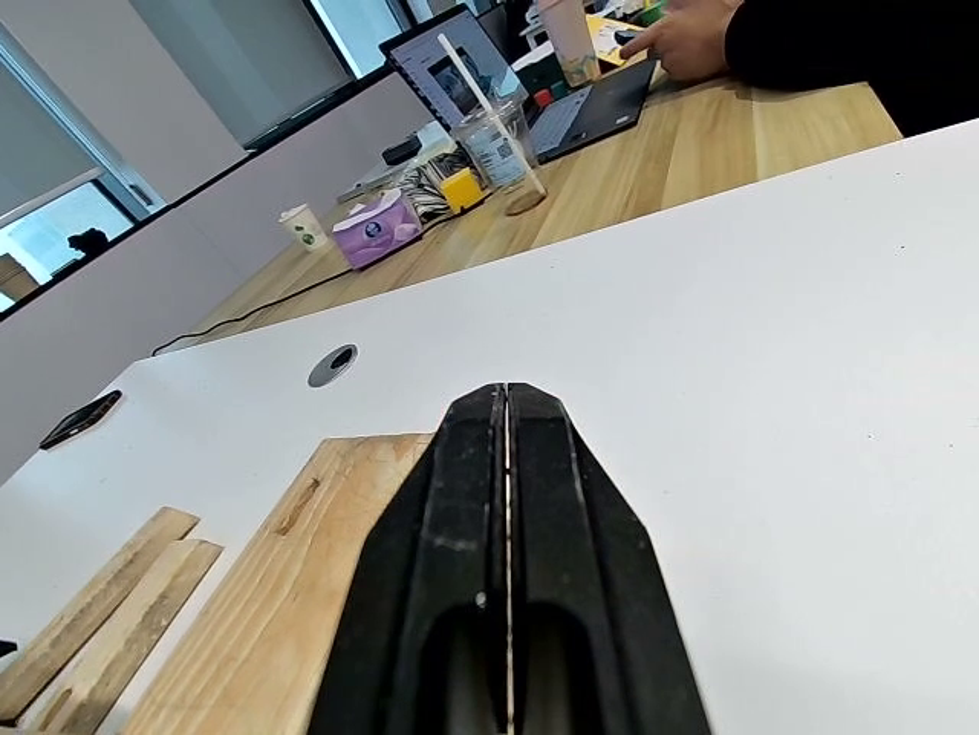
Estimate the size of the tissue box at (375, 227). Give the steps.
True size ≈ 12.8 cm
Endpoints: (340, 247), (413, 208)
Size in pixels = sqrt((413 - 340)^2 + (247 - 208)^2) = 83 px
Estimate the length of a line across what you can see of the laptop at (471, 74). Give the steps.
True size ≈ 40.7 cm
Endpoints: (382, 48), (636, 122)
Size in pixels = sqrt((636 - 382)^2 + (122 - 48)^2) = 265 px
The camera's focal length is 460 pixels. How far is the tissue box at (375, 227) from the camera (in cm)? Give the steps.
Depth = focal length * true size / size in pixels = 460 * 12.8 / 83 = 70.9 cm
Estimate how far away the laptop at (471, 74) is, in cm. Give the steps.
Depth = focal length * true size / size in pixels = 460 * 40.7 / 265 = 70.6 cm
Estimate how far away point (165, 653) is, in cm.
27.8
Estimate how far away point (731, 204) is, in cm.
36.4
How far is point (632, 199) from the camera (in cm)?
48.7
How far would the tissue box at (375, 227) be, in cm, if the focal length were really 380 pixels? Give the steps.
Depth = focal length * true size / size in pixels = 380 * 12.8 / 83 = 58.6 cm
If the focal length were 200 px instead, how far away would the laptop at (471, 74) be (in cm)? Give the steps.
Depth = focal length * true size / size in pixels = 200 * 40.7 / 265 = 30.7 cm
